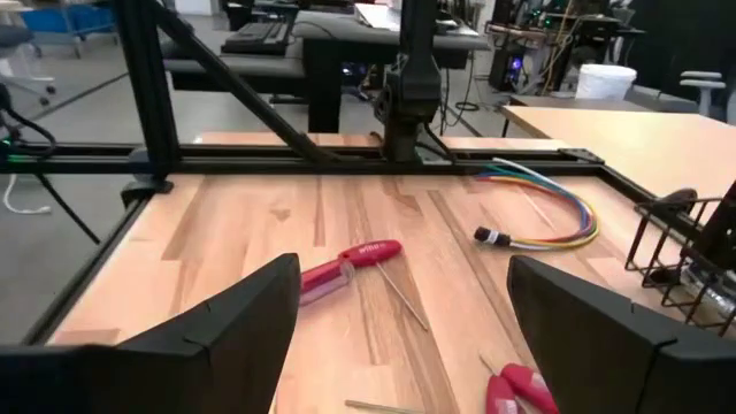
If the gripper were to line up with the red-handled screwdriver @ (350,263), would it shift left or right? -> left
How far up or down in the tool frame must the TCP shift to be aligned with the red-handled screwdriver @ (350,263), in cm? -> 13cm down
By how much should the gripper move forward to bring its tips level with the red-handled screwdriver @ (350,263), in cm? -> 24cm
